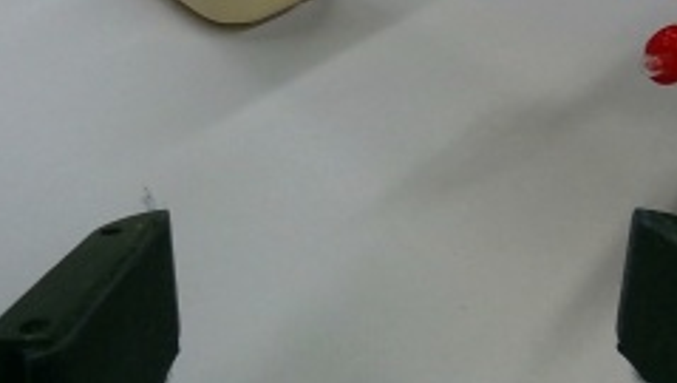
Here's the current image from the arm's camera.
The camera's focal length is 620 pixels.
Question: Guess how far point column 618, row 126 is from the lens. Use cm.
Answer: around 27.8 cm

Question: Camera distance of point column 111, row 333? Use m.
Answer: around 0.076 m

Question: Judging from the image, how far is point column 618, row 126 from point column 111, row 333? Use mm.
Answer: around 260 mm

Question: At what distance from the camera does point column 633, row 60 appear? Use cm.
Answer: around 31.6 cm

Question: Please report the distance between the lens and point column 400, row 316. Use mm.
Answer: around 193 mm

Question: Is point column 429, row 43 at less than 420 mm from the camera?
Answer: yes

